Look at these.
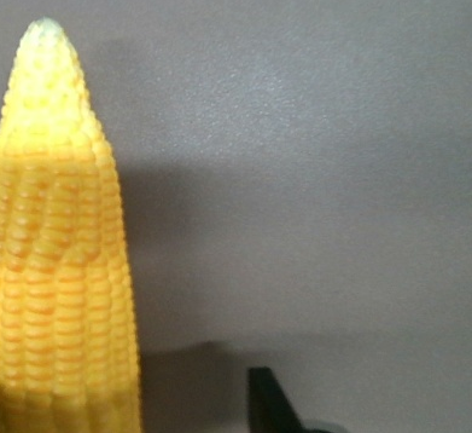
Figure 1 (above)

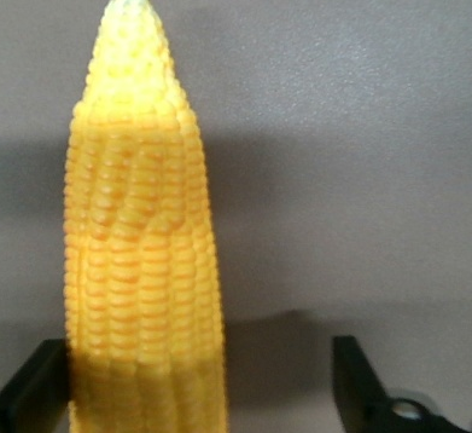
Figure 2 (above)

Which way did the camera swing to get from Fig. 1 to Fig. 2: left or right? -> left
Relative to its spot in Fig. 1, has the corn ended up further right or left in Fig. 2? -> right
